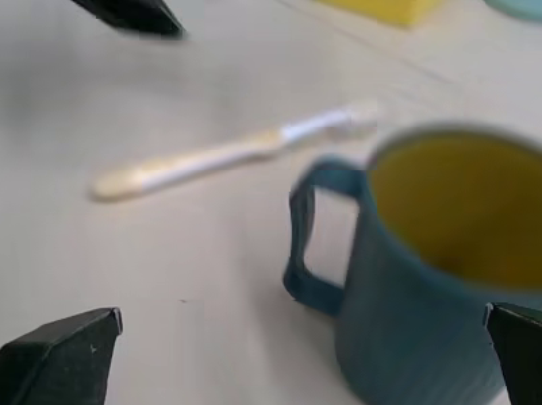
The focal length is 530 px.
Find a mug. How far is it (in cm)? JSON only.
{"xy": [430, 274], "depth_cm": 14.9}
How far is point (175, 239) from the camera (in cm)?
26.5
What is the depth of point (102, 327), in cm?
9.4
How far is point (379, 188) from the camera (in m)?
0.186
